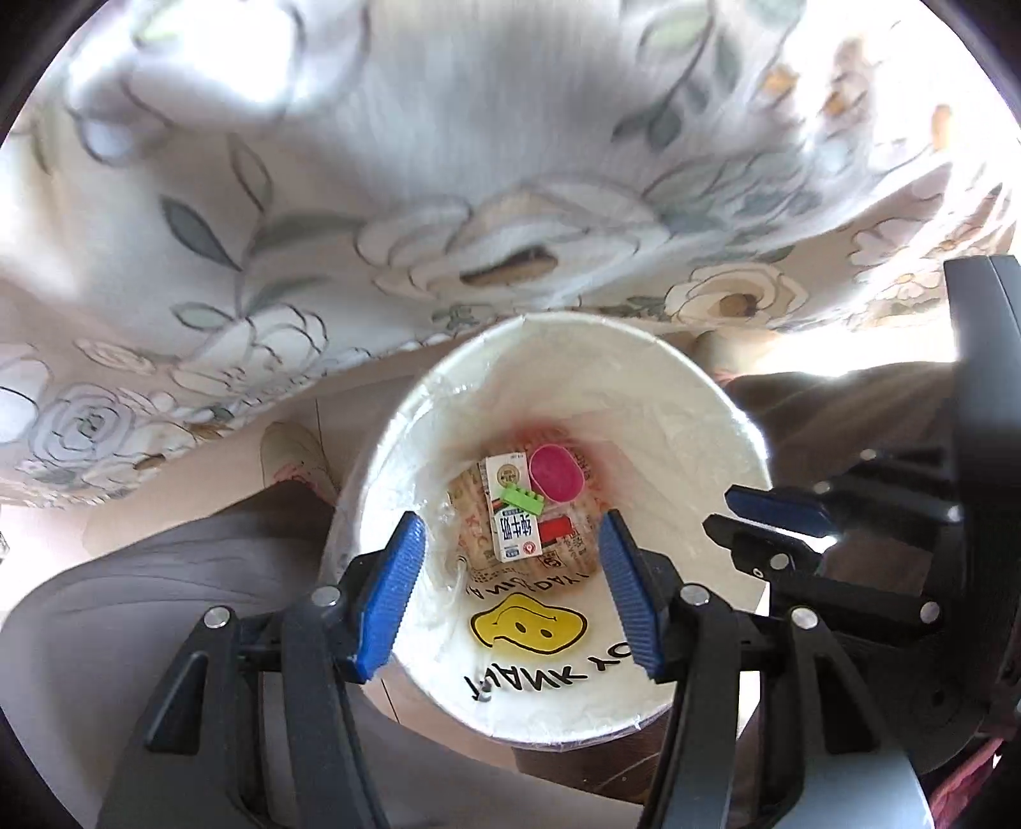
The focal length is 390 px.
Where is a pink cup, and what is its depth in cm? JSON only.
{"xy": [557, 472], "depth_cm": 42.8}
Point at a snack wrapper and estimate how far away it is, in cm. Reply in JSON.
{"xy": [568, 549], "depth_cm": 42.1}
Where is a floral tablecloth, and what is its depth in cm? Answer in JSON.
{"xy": [447, 192], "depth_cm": 6.1}
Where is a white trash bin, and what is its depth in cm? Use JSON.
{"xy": [715, 409], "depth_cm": 21.4}
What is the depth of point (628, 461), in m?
0.350
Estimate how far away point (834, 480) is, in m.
0.118
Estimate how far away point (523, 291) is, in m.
0.132
